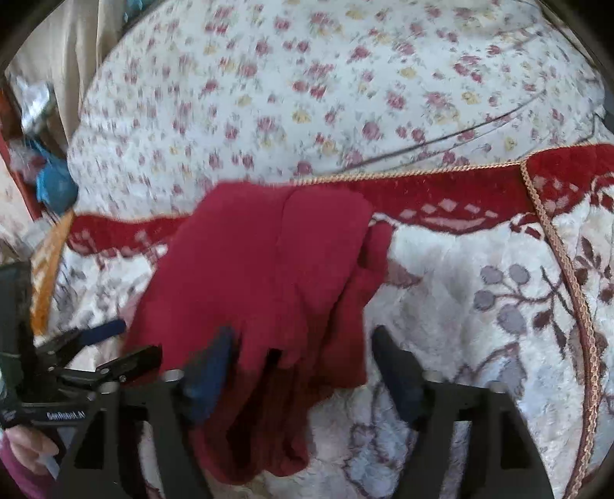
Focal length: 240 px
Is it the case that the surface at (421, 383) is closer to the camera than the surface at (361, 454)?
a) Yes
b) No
a) Yes
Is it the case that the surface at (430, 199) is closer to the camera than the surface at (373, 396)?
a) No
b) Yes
a) No
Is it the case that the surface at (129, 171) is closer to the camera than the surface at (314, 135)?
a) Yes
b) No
b) No
